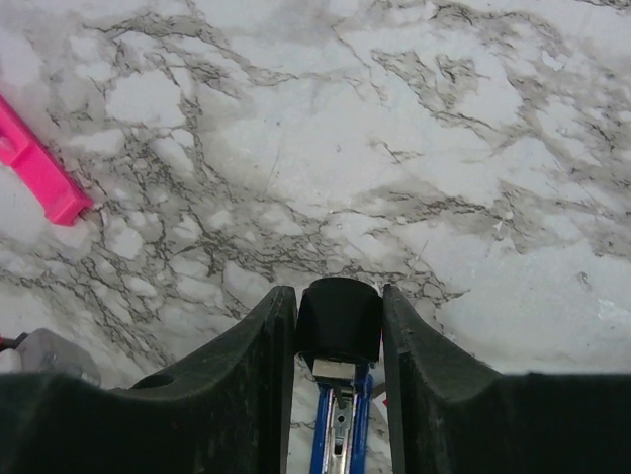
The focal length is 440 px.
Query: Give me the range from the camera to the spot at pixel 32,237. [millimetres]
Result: 324 millimetres
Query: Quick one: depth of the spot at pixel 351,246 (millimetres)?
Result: 281 millimetres
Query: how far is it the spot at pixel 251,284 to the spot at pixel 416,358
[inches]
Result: 8.6 inches
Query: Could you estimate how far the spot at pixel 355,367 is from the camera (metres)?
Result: 0.139 metres
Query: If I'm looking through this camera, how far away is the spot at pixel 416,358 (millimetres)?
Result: 82 millimetres
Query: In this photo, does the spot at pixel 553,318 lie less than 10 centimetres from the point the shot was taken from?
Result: Nope
